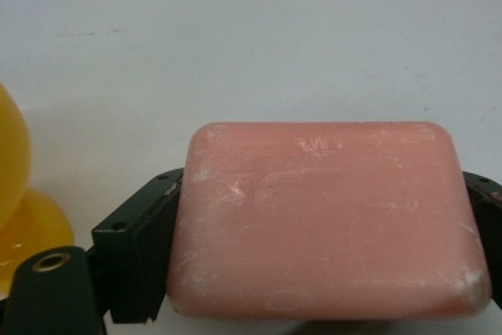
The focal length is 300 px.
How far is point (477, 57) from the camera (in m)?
0.150
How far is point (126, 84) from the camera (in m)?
0.145
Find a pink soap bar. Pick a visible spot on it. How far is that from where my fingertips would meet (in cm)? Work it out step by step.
Where the fingertips would meet: pixel (313, 187), depth ≈ 11.4 cm
Pink soap bar: pixel (326, 231), depth ≈ 7.0 cm
Ahead = object depth − fingertip depth = 7.0 − 11.4 = -4.4 cm
Right of the fingertips ≈ 0.0 cm
Down from the fingertips ≈ 0.7 cm
Total distance = √(ahead² + right² + down²) = √((-4.4)² + 0.0² + 0.7²) = 4.5 cm
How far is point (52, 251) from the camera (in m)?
0.063
